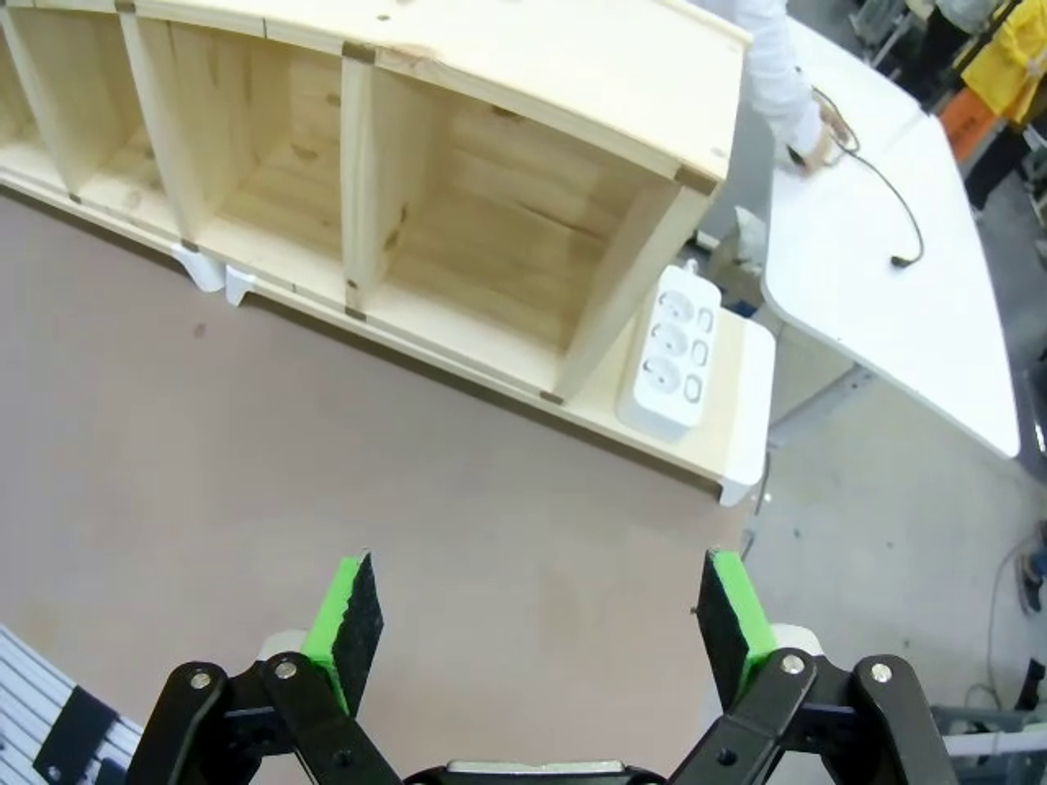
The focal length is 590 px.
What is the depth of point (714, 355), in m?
0.598
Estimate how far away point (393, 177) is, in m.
0.414
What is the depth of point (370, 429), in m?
0.530
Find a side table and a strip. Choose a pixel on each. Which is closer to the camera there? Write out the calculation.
Side table: pixel (884, 352), depth ~ 77.0 cm
Strip: pixel (669, 352), depth ~ 53.8 cm
Compare the depths: 53.8 < 77.0
Closer: strip
